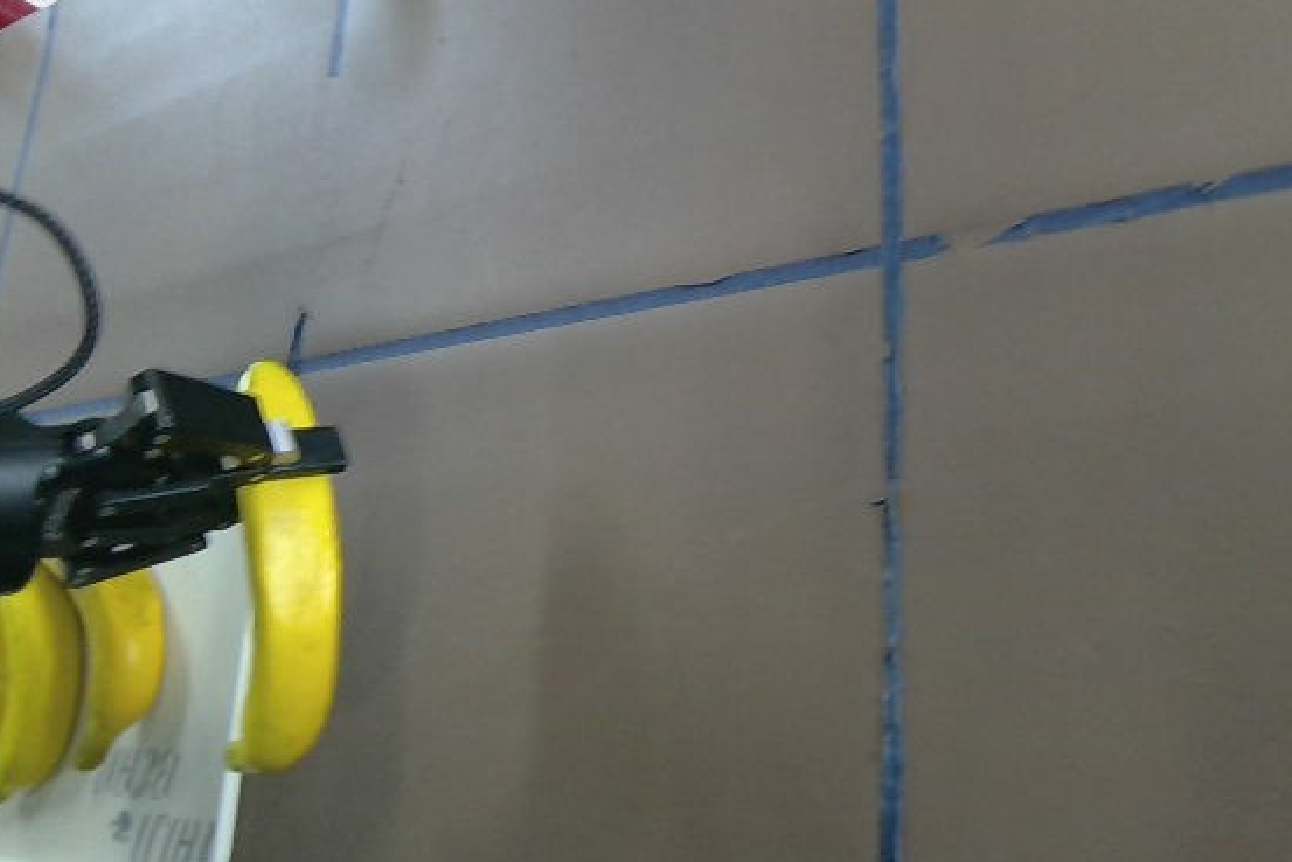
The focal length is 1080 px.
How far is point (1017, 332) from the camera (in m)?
0.444
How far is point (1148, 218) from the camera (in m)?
0.427
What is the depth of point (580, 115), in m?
0.601
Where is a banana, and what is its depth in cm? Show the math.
Location: (38, 620)
Opposite edges: (6, 684), (81, 690)
Size in the image = sqrt((81 - 6)**2 + (690 - 684)**2) = 75 px
Real size ~ 4.7 cm
Depth = focal length * real size / size in the image = 1080 * 4.7 / 75 = 67.7 cm
